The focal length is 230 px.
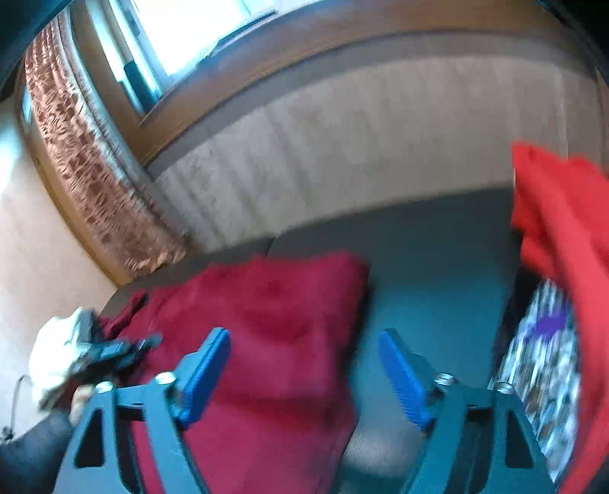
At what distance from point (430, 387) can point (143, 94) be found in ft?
2.748

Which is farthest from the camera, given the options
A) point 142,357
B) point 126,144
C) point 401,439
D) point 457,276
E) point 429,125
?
point 126,144

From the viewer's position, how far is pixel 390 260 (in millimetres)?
281

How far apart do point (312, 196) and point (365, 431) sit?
1.754 feet

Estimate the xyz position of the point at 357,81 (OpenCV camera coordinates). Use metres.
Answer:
(0.114, -0.384, 0.379)

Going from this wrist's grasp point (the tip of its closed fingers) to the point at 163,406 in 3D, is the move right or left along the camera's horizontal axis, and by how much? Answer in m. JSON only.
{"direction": "left", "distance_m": 0.048}

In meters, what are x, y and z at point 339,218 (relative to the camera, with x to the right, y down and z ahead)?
(0.062, -0.077, 0.401)

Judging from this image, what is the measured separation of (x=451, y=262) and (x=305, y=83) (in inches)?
18.15

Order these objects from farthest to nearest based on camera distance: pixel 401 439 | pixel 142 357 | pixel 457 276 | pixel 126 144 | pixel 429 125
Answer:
pixel 126 144
pixel 429 125
pixel 142 357
pixel 457 276
pixel 401 439

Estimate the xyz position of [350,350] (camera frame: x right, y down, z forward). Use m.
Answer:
(0.047, 0.089, 0.219)

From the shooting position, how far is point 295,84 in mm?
410

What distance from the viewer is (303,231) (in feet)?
1.365

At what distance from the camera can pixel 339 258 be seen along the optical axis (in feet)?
0.847

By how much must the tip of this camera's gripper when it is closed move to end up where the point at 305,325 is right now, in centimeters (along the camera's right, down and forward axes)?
(0.1, 2.5, 9.4)

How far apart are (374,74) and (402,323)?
1.588ft

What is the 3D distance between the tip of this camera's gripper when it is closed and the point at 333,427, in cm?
10.4

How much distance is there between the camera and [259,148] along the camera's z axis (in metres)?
0.527

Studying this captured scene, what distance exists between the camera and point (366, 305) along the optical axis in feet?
0.823

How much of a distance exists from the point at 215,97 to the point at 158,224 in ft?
1.239

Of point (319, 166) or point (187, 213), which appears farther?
point (187, 213)

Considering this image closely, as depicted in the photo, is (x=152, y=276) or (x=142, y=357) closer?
(x=142, y=357)

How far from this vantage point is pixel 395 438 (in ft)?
0.449

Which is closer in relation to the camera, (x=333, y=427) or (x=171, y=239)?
(x=333, y=427)

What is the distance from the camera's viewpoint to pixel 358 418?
0.164 metres

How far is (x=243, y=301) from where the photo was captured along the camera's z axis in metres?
0.289

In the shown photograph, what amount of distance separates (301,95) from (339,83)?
0.088 m

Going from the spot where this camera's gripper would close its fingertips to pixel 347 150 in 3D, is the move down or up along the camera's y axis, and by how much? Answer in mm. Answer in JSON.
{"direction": "up", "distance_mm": 293}
